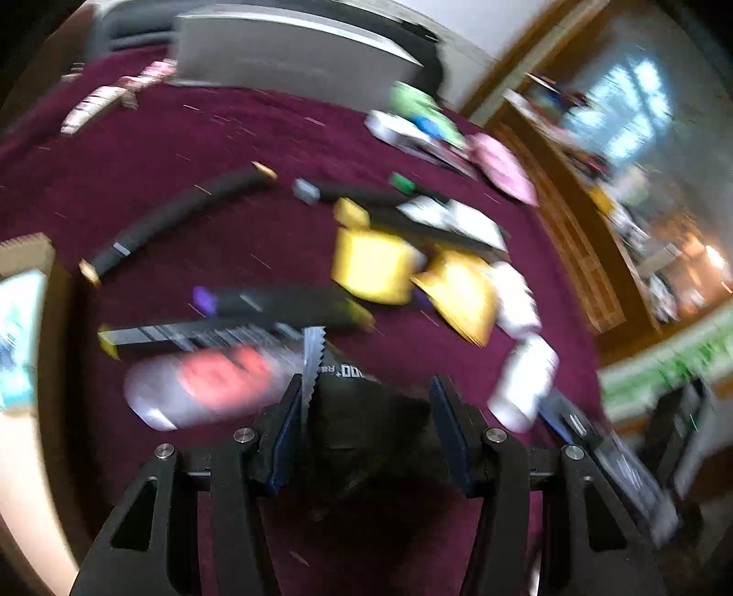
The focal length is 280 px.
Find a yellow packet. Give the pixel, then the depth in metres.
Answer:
(463, 294), 0.202 metres

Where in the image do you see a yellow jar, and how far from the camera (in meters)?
(371, 266), 0.157 meters

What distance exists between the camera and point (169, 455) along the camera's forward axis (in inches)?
2.38

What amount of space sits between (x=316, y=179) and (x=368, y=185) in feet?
0.167

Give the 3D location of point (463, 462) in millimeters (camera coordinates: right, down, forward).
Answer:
(28, 44, 69)

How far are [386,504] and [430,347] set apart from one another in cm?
11.1

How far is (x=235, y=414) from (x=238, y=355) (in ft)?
0.098

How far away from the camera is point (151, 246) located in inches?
5.25

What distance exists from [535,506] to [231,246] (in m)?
0.326

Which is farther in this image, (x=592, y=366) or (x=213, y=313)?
(x=592, y=366)

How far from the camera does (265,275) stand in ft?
0.535

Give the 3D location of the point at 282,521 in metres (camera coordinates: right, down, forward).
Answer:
(-0.043, 0.108, 0.109)

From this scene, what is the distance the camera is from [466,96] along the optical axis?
3.871 feet

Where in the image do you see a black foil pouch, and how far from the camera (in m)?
(367,413), 0.124 m

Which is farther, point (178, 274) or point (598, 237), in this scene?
point (598, 237)

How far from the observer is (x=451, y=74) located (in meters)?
1.141

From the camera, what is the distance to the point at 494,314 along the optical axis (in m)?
0.235

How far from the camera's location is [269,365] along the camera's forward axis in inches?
5.20

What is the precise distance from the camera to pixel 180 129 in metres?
0.175

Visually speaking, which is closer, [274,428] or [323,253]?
[274,428]

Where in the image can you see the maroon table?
(183, 151)
